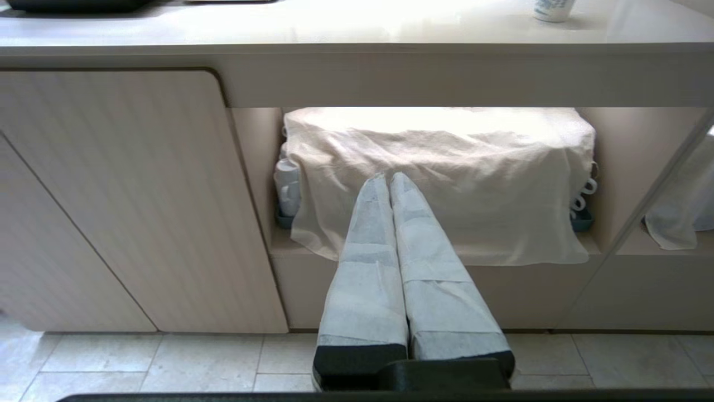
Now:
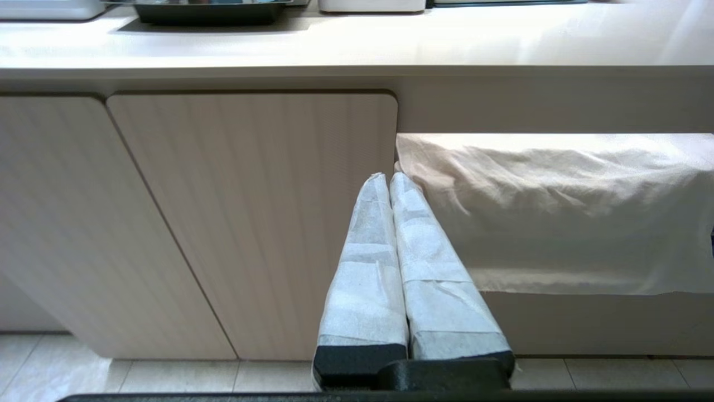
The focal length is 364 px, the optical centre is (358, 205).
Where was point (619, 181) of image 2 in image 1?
[484, 158]
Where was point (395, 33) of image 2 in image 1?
[232, 19]
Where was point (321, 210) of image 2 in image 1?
[183, 180]
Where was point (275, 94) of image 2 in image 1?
[107, 72]
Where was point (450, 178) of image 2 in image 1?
[329, 156]
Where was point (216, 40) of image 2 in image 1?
[69, 26]
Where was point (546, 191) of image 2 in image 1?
[416, 167]
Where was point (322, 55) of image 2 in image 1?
[149, 38]
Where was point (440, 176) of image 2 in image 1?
[320, 154]
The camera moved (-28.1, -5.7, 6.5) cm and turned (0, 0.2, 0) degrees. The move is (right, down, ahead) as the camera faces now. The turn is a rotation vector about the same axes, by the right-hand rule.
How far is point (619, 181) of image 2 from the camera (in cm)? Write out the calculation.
Same point in image 1: (484, 158)
Lens distortion: small
With the camera's turn undone = (484, 158) rotated by (0, -0.2, 0) degrees = (483, 158)
Parallax in x = 483 − 619 = -136 px
Pixels from centre = 483 − 358 = 125 px
Depth = (focal length × move right − pixels from centre × move ahead) ÷ parallax = (364 × (-28.1) − 125 × 6.5) ÷ (-136) = (-10228.4 − 812.5) ÷ (-136) = -11040.9 ÷ (-136) = 81.2 cm
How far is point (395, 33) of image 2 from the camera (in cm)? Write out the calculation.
Same point in image 1: (232, 19)
Lens distortion: small
With the camera's turn undone = (232, 19) rotated by (0, -0.2, 0) degrees = (231, 19)
Parallax in x = 231 − 395 = -164 px
Pixels from centre = 231 − 358 = -127 px
Depth = (focal length × move right − pixels from centre × move ahead) ÷ parallax = (364 × (-28.1) − (-127) × 6.5) ÷ (-164) = (-10228.4 − (-825.5)) ÷ (-164) = -9402.9 ÷ (-164) = 57.3 cm
